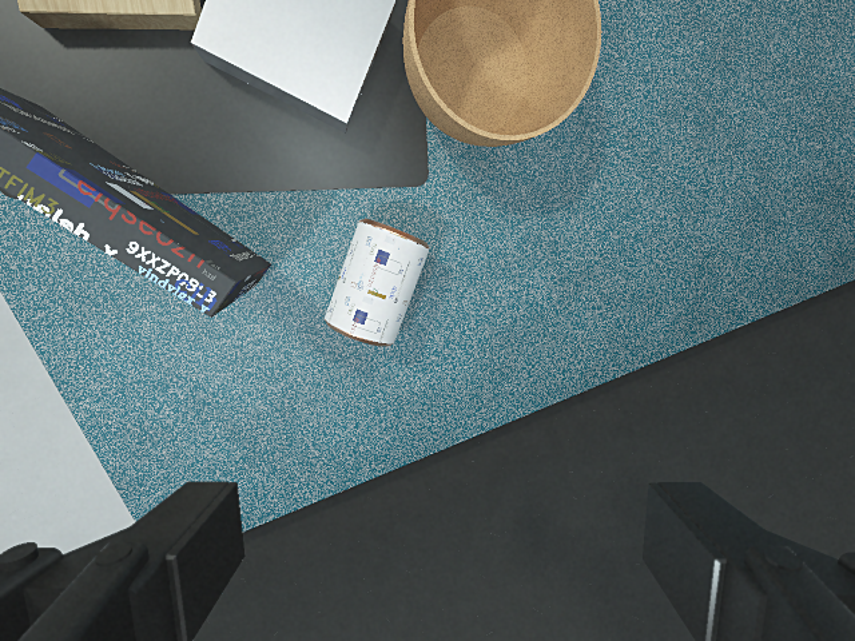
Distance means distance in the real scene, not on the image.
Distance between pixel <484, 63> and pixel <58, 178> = 37.9 centimetres
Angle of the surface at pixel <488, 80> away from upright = 90 degrees
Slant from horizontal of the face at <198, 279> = 0 degrees
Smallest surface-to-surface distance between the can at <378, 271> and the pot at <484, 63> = 9.8 centimetres
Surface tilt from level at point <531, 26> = 69 degrees
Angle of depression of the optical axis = 73 degrees
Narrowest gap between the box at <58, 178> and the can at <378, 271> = 6.6 centimetres
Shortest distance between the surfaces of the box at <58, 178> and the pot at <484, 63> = 20.1 centimetres
